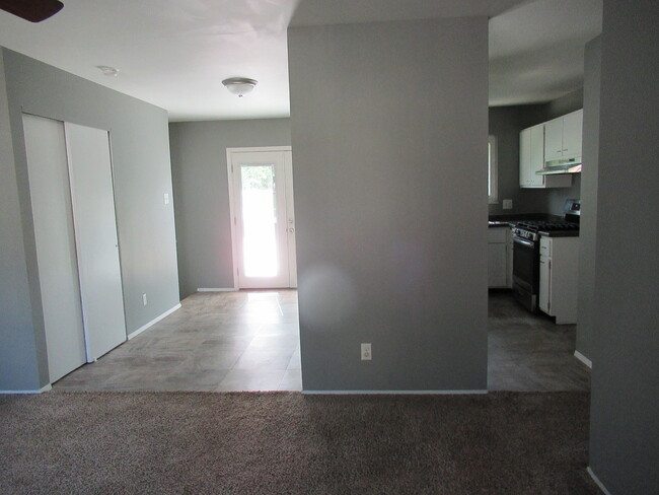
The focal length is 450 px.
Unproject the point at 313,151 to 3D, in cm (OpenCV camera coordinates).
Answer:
(-10, -62, 294)

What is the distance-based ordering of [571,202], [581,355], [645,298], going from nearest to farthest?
[645,298] < [581,355] < [571,202]

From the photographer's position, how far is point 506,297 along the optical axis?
5.62 m

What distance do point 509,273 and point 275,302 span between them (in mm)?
3015

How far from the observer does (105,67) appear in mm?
3537

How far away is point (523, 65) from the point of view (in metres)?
3.89

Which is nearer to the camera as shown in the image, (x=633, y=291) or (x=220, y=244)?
(x=633, y=291)

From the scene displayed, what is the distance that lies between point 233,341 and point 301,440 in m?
2.00

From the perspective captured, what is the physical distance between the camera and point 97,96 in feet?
13.4

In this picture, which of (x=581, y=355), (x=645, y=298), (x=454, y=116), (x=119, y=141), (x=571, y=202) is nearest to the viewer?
(x=645, y=298)

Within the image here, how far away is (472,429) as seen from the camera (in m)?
2.61

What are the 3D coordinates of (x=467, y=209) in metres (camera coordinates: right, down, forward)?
(0.89, -0.24, 2.90)

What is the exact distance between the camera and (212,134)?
21.4ft

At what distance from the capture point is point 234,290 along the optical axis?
6746 millimetres

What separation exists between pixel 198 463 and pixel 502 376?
217 cm

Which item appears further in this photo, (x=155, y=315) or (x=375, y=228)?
(x=155, y=315)

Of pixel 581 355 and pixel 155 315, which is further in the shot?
pixel 155 315

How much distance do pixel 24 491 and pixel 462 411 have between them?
241 cm

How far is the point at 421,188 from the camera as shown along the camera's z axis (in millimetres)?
2916

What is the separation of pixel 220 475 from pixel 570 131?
4.42 meters

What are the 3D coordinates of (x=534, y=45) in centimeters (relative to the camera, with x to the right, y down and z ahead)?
(151, -148, 332)

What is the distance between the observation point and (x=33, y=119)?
3.33 m

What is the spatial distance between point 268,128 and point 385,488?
207 inches
